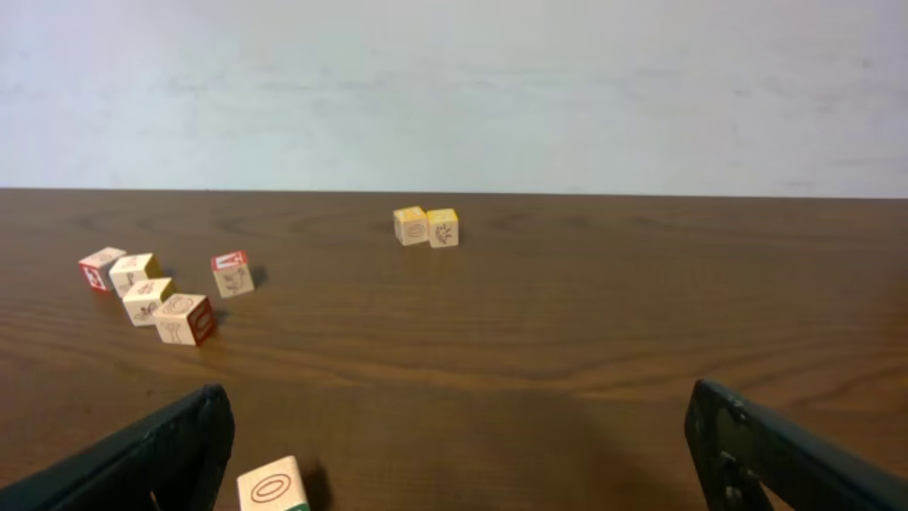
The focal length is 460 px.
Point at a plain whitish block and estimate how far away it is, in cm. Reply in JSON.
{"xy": [146, 295], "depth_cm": 37.3}
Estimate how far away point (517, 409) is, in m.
0.305
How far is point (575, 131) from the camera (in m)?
0.540
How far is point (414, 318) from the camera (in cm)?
38.8
